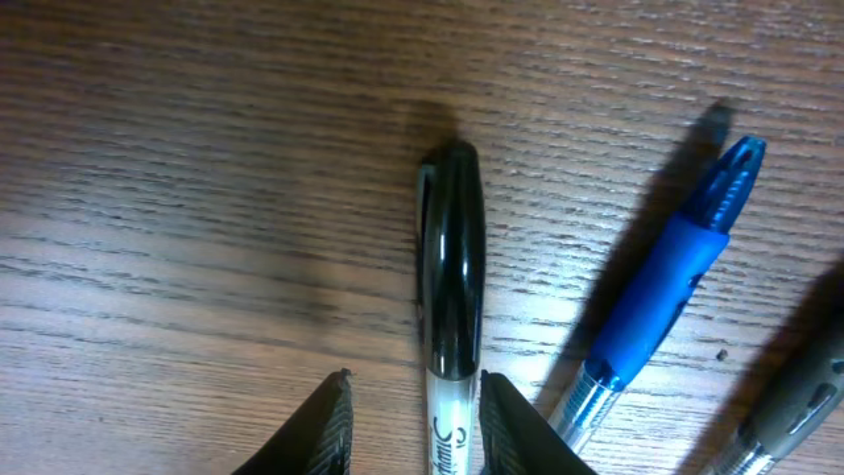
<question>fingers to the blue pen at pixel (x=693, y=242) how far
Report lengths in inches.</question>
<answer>2.5 inches</answer>
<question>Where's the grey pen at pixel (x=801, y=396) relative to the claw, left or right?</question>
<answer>right</answer>
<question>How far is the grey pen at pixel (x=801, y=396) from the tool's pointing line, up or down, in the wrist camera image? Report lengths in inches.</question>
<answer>0.2 inches down</answer>
